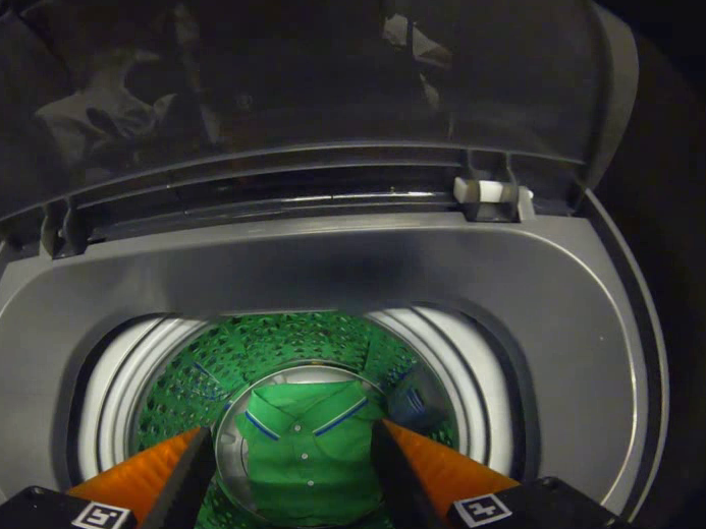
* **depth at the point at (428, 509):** 0.071 metres
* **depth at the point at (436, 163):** 0.134 metres
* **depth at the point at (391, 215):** 0.132 metres
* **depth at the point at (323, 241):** 0.127 metres
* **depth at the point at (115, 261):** 0.118 metres
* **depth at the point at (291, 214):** 0.131 metres
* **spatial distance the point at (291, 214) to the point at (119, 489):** 0.139 metres
